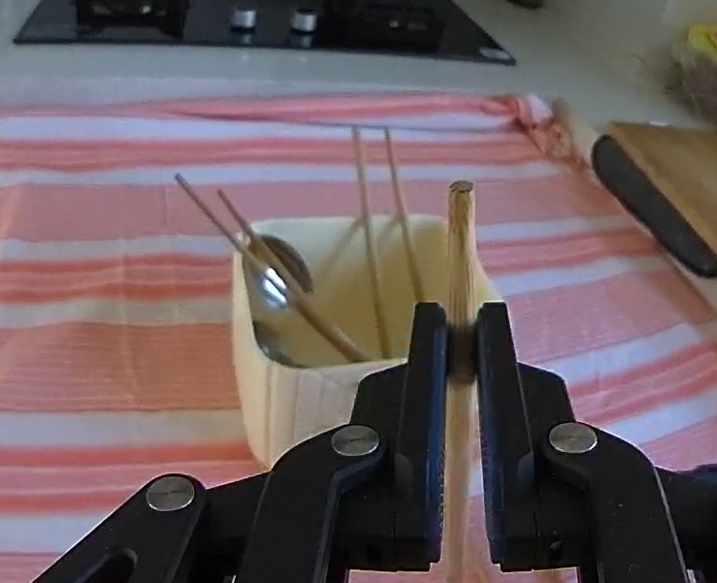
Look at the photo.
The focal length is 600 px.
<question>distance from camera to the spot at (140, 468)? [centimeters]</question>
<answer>38.3</answer>
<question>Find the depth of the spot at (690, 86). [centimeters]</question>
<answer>83.5</answer>
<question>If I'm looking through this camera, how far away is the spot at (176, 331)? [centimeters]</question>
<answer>47.1</answer>
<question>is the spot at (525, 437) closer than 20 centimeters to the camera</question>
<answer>Yep.</answer>
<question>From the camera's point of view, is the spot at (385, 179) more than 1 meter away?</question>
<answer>Nope.</answer>
